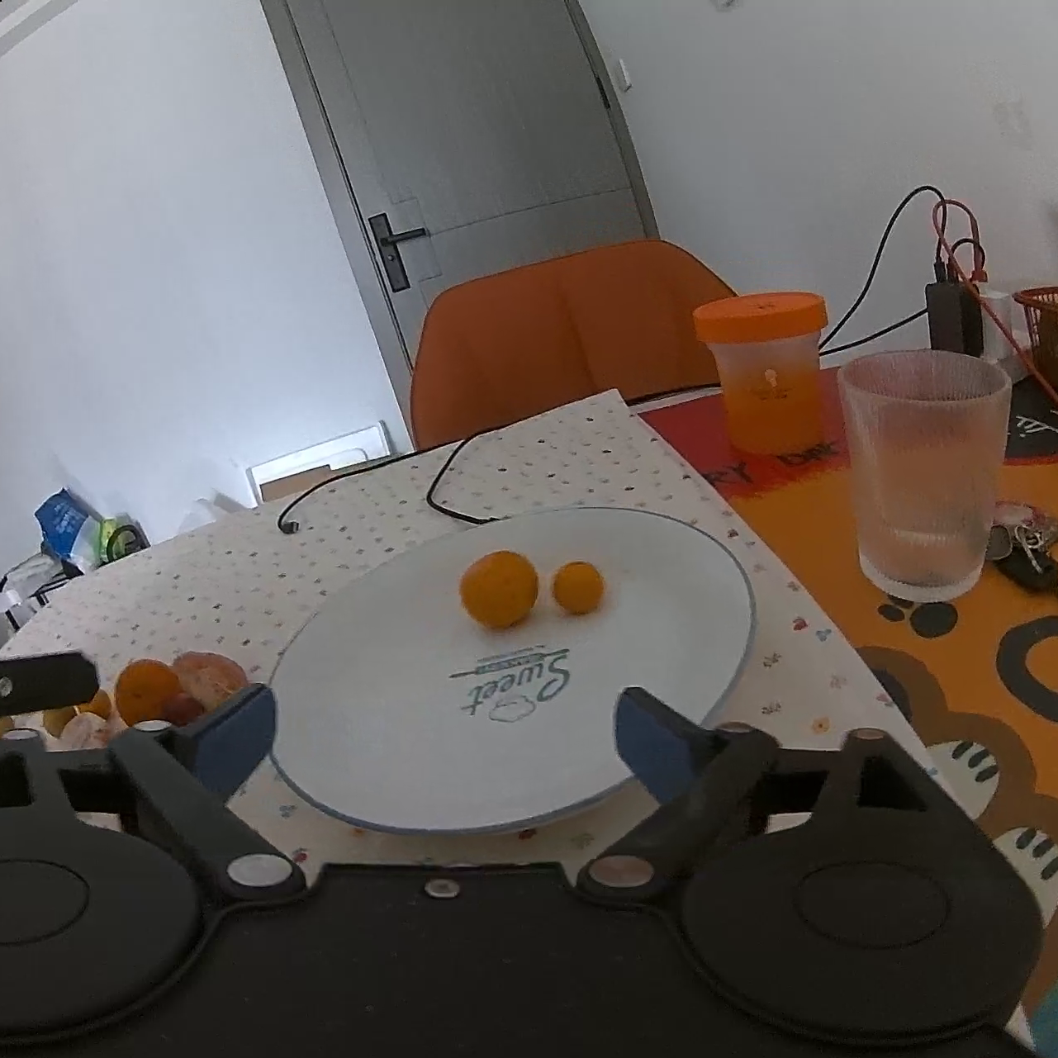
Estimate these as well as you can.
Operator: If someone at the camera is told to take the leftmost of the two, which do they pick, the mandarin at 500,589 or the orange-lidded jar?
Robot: the mandarin
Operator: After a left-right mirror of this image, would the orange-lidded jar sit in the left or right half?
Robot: left
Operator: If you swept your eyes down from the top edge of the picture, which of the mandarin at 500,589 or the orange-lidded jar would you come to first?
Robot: the orange-lidded jar
